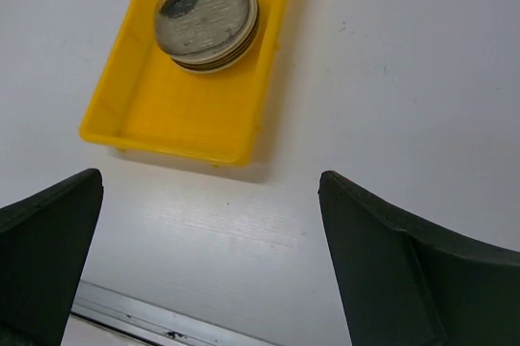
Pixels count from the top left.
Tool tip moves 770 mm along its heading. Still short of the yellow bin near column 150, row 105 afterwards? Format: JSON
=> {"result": false}
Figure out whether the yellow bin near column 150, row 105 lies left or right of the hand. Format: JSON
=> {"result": "left"}
